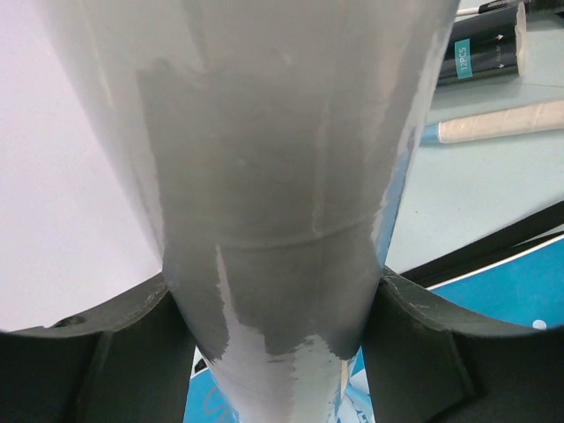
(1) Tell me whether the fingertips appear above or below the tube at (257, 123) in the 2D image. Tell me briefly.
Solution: In the 2D image, the fingertips are below the tube at (257, 123).
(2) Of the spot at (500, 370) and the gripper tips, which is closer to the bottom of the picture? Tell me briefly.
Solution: The spot at (500, 370) is nearer the bottom of the picture than the gripper tips.
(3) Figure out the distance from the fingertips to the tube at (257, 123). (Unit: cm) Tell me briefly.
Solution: Measured at the fingertips, my distance to the tube at (257, 123) is 10.4 centimetres.
